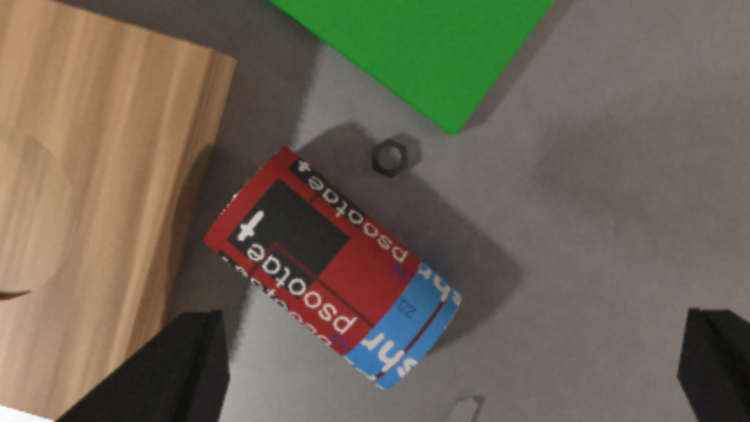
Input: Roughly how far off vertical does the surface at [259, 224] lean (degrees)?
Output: 87
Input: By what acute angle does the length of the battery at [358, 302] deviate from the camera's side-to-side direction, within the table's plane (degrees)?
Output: 40
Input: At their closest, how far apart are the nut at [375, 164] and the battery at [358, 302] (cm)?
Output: 1.2
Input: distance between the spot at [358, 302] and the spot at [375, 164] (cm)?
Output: 4.3
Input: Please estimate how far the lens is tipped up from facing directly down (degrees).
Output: 6
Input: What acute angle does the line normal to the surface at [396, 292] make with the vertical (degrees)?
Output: 29
